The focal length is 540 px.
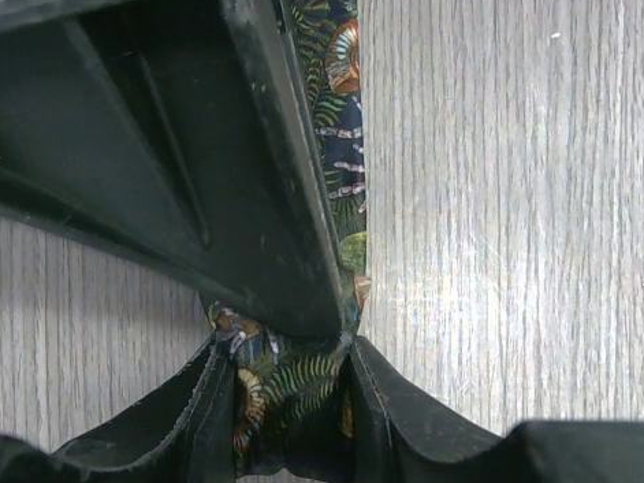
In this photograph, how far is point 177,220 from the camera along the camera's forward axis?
10.2cm

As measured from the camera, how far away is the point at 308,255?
0.108 metres

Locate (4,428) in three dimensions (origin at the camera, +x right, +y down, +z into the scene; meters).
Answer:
(-0.093, 0.055, 0.149)

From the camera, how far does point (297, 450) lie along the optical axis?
12.0cm

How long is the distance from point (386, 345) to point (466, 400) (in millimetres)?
28

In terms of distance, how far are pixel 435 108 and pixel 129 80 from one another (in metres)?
0.097

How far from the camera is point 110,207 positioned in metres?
0.100

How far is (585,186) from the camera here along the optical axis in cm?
15.6

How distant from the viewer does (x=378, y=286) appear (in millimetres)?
153

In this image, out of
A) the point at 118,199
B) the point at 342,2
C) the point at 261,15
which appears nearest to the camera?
the point at 261,15

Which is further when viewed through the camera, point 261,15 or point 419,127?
point 419,127

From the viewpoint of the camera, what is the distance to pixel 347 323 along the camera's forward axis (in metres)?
0.131

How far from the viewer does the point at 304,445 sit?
0.395 feet

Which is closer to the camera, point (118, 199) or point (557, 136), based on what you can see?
point (118, 199)

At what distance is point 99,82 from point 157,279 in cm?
8.0

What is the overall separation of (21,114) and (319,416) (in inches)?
3.33

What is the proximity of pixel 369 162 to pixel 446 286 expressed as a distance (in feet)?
0.136

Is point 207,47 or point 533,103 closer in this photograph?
point 207,47

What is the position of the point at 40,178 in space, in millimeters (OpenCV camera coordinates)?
(-51, -11, 96)

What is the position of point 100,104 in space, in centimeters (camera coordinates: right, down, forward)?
(-3.5, -2.2, 8.5)

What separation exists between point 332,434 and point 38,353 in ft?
0.365

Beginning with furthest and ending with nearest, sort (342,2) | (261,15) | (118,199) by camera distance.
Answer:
(342,2)
(118,199)
(261,15)

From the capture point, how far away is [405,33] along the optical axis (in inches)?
6.21
